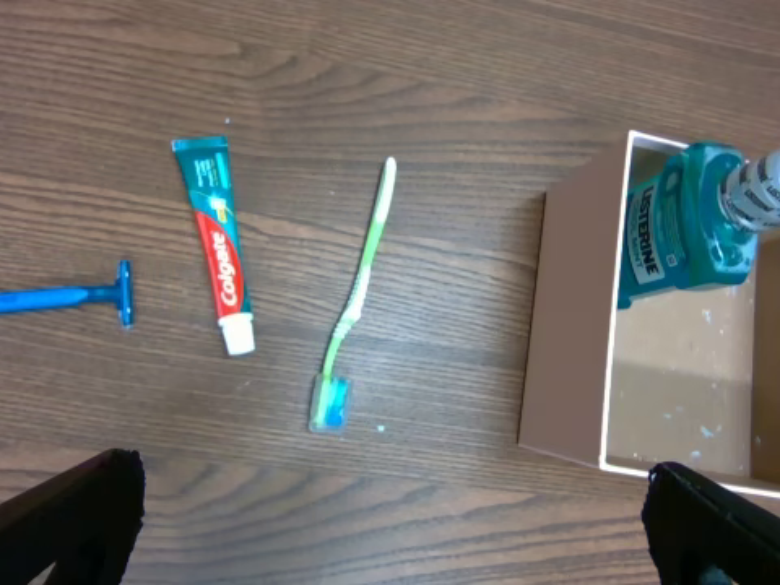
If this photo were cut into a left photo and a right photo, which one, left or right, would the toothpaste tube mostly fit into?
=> left
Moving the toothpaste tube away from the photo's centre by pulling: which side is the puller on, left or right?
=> left
